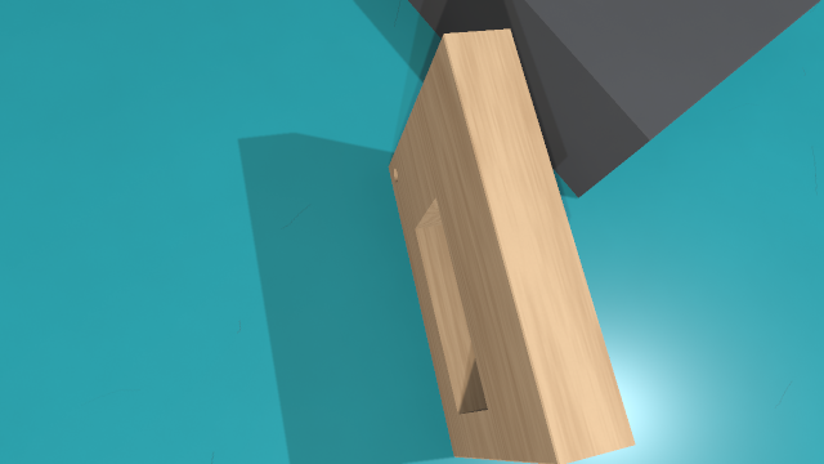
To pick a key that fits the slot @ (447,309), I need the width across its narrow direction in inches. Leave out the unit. 1.6
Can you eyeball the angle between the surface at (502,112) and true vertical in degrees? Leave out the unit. 90
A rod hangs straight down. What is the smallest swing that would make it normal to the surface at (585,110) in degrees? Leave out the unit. 90
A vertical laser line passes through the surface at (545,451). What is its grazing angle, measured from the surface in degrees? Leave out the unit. 0
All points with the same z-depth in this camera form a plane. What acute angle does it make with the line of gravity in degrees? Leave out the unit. 68
